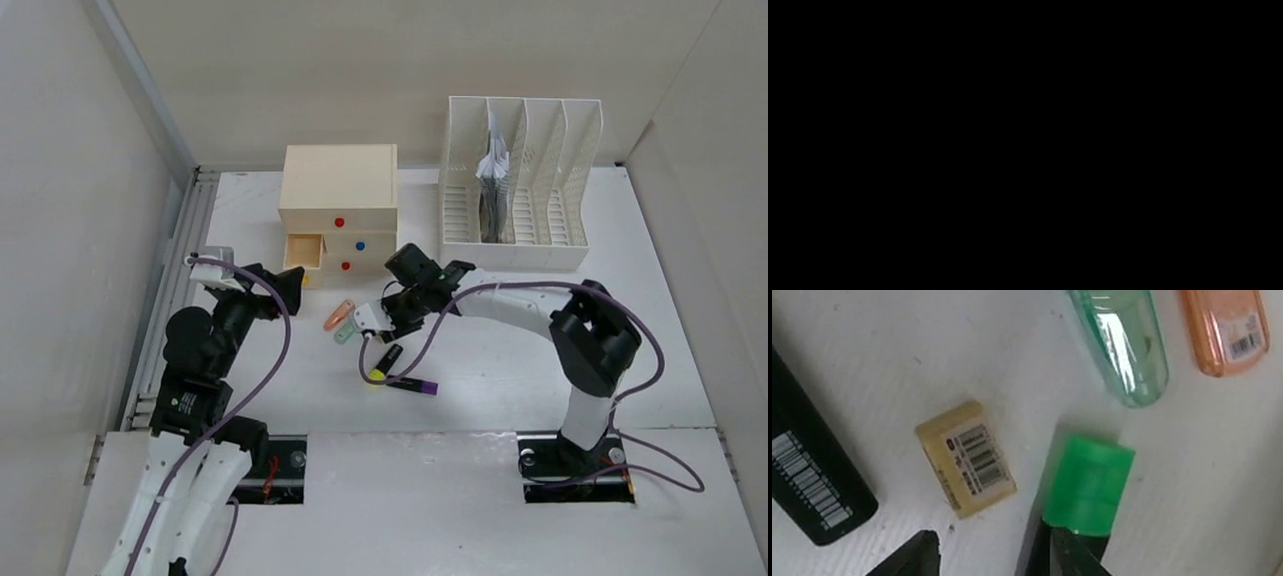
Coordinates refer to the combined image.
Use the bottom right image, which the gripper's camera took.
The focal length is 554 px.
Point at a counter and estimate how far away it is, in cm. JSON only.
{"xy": [845, 300], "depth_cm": 16.2}
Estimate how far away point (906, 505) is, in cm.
18.7
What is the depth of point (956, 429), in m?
0.172
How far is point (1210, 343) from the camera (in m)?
0.191
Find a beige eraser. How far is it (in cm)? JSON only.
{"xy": [966, 457], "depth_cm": 17.5}
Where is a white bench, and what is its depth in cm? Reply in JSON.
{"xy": [915, 300], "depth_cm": 16.8}
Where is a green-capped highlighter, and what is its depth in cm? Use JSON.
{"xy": [1088, 486], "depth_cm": 18.8}
